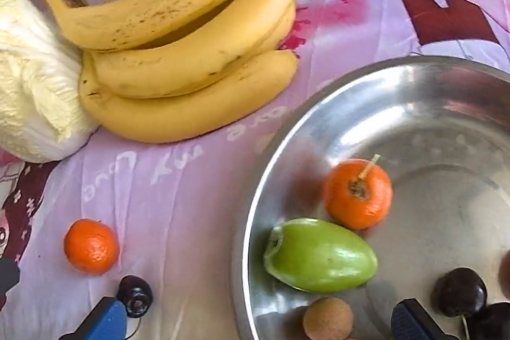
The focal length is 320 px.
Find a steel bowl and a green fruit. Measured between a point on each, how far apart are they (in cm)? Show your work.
Steel bowl: pixel (488, 168), depth ≈ 15.7 cm
Green fruit: pixel (315, 255), depth ≈ 14.1 cm
Gap across the image ≈ 12.4 cm
Depth gap = 15.7 - 14.1 = 1.6 cm
Distance = √(gap across the image² + depth gap²) = √(12.4² + 1.6²) = 12.5 cm
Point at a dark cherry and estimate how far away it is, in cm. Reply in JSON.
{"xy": [459, 293], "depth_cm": 12.8}
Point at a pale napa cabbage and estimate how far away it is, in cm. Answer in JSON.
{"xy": [9, 72], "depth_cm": 14.7}
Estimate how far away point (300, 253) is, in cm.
14.3
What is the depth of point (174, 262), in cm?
19.5
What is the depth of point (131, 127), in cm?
21.6
